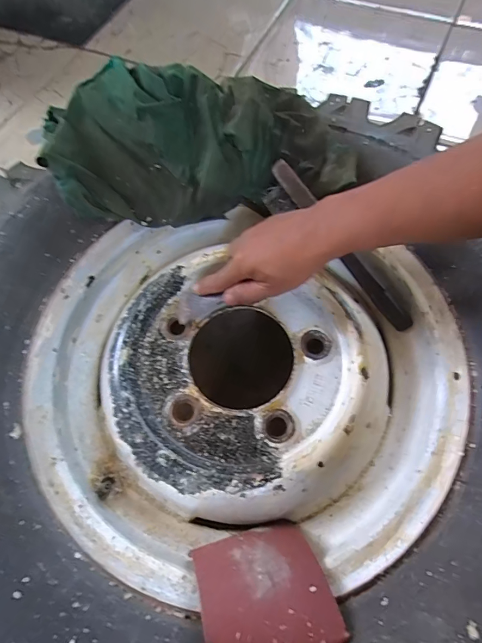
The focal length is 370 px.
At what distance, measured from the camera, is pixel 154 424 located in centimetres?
37.9

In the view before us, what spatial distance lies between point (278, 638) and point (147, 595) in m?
0.108

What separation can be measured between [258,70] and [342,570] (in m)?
0.990

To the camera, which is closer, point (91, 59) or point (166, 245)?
point (166, 245)

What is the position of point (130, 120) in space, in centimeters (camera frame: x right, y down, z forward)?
(-12.6, -23.0, 42.6)

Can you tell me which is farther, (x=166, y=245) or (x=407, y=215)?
(x=166, y=245)

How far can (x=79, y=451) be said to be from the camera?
38.6 centimetres

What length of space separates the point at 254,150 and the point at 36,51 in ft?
2.901

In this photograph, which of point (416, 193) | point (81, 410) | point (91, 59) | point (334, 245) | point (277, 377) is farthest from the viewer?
point (91, 59)

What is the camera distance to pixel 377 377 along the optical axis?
0.376 m

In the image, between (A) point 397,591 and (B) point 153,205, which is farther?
(B) point 153,205

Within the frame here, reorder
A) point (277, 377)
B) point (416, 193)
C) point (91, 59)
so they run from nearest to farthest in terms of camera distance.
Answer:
1. point (416, 193)
2. point (277, 377)
3. point (91, 59)

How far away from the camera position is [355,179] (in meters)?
0.422

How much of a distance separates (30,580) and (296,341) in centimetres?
31.1

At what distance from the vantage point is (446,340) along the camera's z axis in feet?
1.246

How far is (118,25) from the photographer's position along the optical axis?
94.0 centimetres

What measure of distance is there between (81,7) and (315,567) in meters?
1.347

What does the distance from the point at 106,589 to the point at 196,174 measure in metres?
0.407

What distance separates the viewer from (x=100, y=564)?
1.017 ft

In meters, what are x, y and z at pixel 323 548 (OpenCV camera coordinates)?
(0.076, 0.207, 0.339)

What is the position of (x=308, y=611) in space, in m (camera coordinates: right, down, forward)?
(0.050, 0.216, 0.277)

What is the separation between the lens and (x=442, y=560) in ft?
0.949

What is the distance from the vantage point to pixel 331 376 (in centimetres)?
39.4
